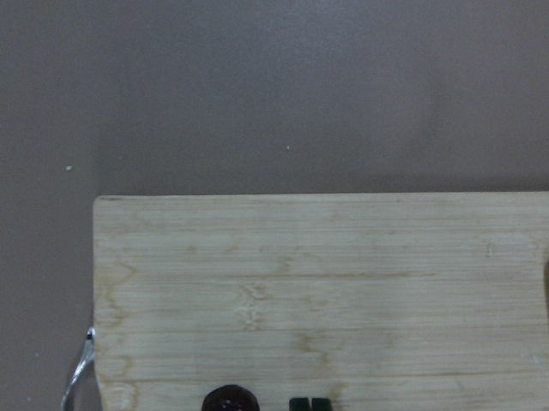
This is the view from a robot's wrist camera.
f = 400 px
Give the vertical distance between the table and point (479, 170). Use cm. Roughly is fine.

0 cm

